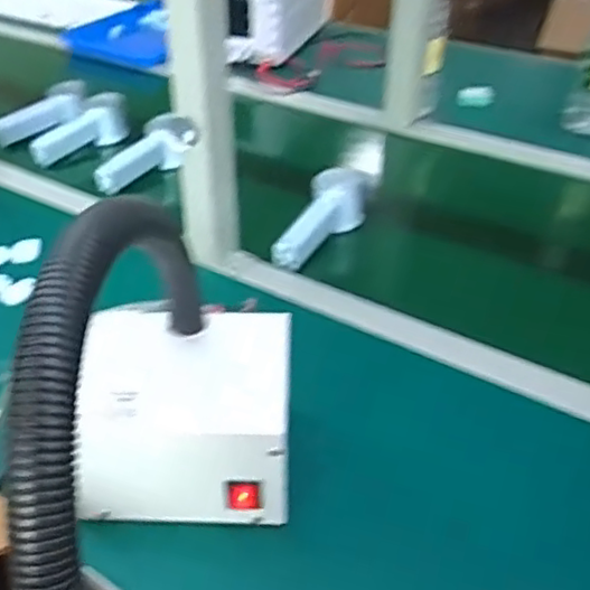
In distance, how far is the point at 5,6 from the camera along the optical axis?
5.957 ft

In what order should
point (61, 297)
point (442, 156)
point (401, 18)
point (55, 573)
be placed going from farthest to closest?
point (442, 156) > point (401, 18) > point (61, 297) > point (55, 573)

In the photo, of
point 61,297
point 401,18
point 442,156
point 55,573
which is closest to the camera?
point 55,573

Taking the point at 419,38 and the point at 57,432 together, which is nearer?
the point at 57,432

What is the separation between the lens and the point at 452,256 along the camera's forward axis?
1.260 meters

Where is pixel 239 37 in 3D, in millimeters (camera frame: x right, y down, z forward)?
(-101, -454, 1289)

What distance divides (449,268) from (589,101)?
1.077ft

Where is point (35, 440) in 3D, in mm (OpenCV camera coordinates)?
(-99, 55, 264)

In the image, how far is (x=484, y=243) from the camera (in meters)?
1.236

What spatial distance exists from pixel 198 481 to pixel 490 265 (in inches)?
33.10

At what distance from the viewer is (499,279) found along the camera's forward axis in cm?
122.8

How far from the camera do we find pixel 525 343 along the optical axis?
1.190 metres

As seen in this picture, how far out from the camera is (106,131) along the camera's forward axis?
3.561 feet

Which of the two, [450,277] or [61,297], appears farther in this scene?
[450,277]

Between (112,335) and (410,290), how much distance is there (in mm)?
819

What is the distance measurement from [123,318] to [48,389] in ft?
0.944

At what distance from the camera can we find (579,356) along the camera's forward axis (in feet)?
3.731

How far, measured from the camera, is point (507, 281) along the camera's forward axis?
4.000 feet

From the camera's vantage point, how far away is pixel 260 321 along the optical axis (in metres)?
0.559

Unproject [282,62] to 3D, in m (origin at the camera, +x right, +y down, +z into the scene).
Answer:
(-0.025, -0.422, 1.332)

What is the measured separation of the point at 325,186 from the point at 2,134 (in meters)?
0.521

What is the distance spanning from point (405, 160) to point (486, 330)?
31.5cm

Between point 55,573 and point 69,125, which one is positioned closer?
point 55,573
